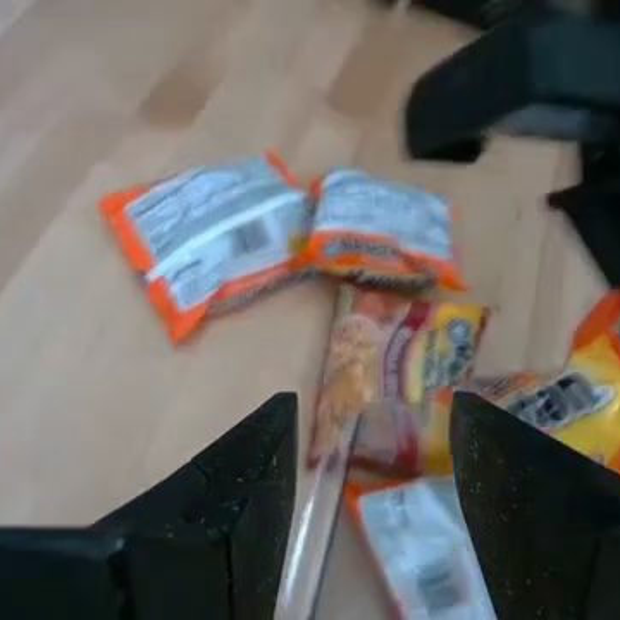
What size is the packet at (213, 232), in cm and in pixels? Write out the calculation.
True size: about 13.2 cm
Edges: (139, 271), (296, 189)
Size in pixels = sqrt((296 - 139)^2 + (271 - 189)^2) = 177 px
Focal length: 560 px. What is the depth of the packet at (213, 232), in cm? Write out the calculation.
Distance from the camera = focal length * true size / size in pixels = 560 * 13.2 / 177 = 41.8 cm
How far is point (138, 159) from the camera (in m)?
0.459
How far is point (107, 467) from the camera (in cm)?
34.8
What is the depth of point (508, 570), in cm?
8.0
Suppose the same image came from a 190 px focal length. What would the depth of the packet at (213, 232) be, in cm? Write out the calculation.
Distance from the camera = focal length * true size / size in pixels = 190 * 13.2 / 177 = 14.2 cm
